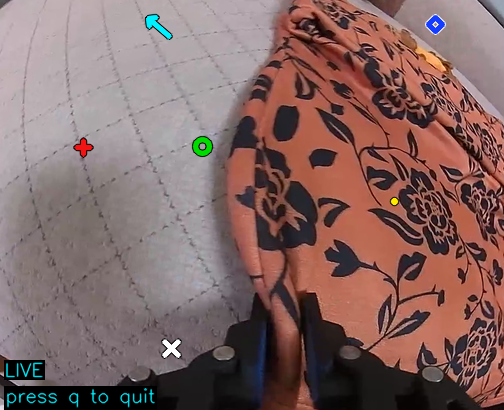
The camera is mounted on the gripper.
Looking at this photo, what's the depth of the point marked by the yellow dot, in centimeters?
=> 16.2 cm.
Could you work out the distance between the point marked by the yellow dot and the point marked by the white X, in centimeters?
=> 15.7 cm.
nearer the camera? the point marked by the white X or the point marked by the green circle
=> The point marked by the white X.
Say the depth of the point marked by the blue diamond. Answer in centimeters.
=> 43.7 cm.
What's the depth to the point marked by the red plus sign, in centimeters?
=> 12.6 cm.
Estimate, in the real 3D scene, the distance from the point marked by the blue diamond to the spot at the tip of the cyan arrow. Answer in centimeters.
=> 64.0 cm.
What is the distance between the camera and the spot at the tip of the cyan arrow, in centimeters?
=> 18.7 cm.
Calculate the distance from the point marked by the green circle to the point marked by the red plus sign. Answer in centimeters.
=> 6.8 cm.
